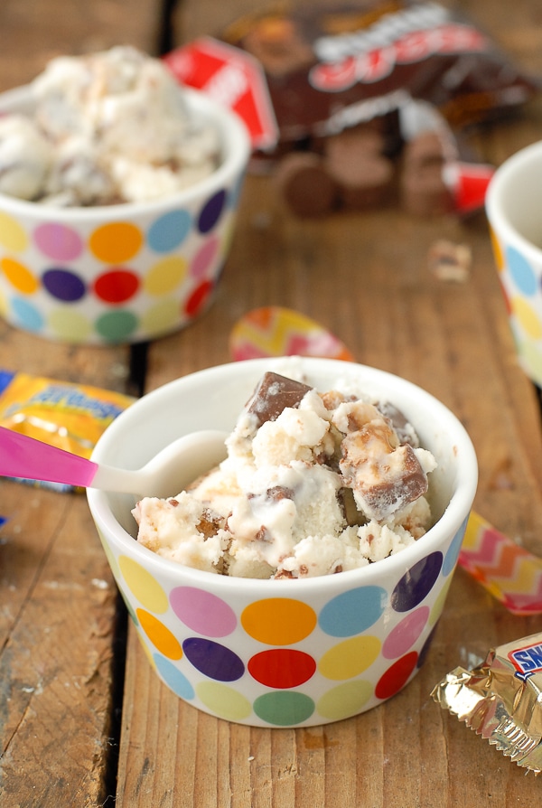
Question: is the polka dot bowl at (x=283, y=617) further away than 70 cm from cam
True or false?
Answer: false

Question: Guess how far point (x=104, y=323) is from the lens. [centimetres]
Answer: 48.8 cm

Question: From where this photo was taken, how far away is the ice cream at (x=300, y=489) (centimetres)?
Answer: 33.2 cm

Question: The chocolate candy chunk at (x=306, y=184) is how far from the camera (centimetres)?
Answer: 56.1 cm

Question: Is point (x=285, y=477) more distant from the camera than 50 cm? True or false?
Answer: false

